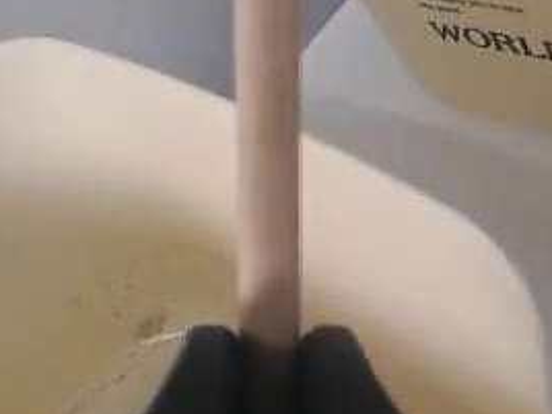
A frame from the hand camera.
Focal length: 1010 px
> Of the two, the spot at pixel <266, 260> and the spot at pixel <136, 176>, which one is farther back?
the spot at pixel <136, 176>
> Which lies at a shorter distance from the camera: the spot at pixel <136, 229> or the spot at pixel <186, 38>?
the spot at pixel <136, 229>
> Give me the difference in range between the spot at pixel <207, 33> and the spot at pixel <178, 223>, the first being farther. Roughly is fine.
178 millimetres
